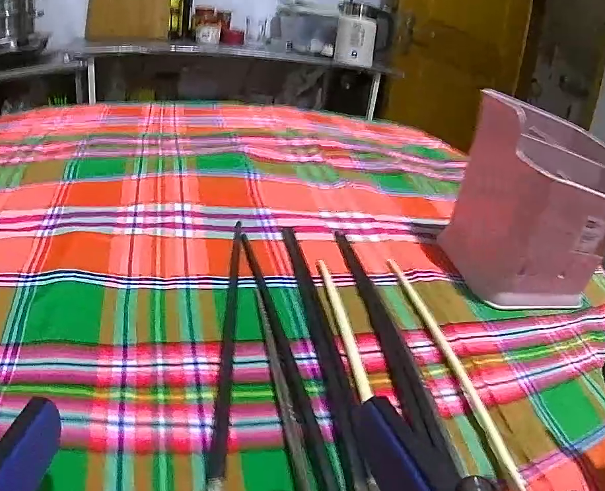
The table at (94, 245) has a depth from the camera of 24.1 cm.
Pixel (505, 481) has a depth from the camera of 16.2 cm.
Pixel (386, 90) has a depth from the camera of 158.4 cm.
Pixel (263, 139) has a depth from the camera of 45.1 cm.
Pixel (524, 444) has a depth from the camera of 18.2 cm.
